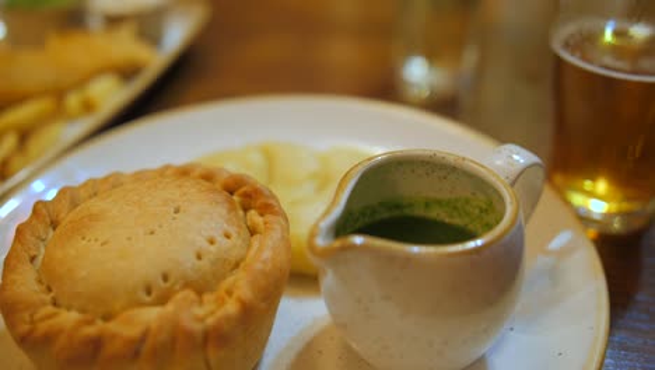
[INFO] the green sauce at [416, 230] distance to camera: 364 millimeters
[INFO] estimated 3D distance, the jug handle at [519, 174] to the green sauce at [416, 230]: 45 millimeters
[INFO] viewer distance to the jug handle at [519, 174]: 357 millimeters
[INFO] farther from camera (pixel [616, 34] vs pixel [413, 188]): pixel [616, 34]
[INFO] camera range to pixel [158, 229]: 348 millimeters
